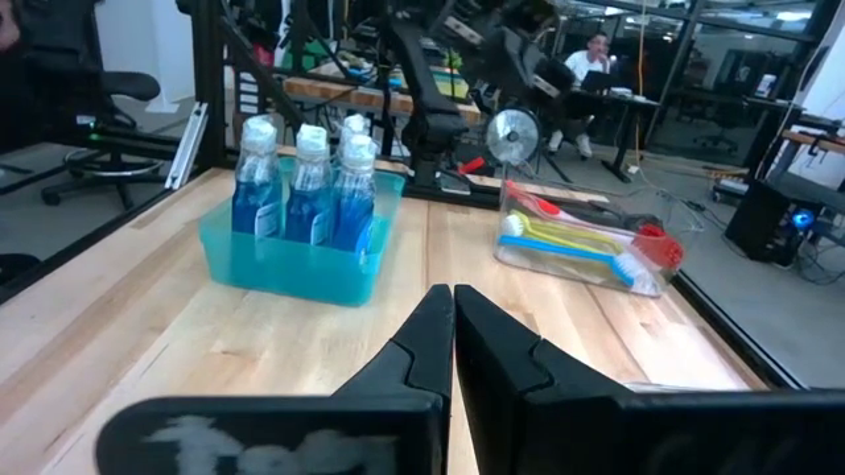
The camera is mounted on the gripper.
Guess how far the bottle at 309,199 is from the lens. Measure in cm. 40.5cm
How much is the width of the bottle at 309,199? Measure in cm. 3.7cm
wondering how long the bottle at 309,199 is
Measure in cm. 10.9cm
